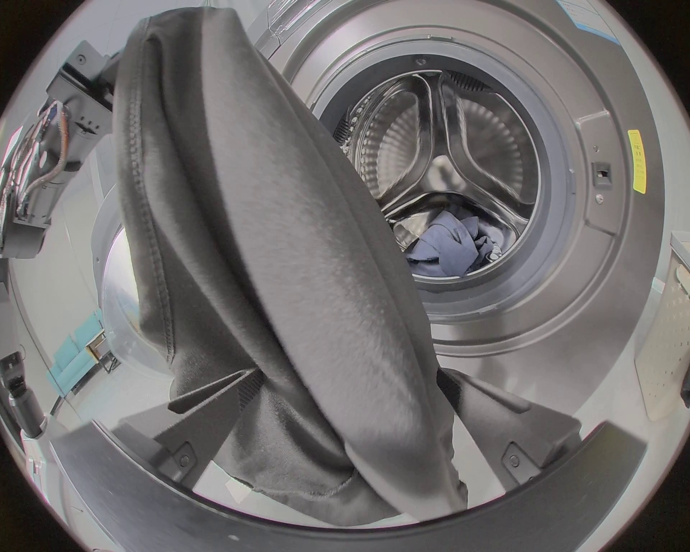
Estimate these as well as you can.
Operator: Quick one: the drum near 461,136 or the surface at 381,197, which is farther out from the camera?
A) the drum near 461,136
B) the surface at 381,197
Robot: B
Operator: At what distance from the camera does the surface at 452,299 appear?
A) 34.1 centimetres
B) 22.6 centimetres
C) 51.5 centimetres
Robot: B
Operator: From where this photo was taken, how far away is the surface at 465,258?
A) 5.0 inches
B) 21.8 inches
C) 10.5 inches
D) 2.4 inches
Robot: C
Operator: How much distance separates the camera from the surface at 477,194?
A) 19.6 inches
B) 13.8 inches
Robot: B
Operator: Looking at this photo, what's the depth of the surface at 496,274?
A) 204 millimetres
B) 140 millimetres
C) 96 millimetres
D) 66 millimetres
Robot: A
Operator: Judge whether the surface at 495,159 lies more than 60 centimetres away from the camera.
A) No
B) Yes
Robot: A
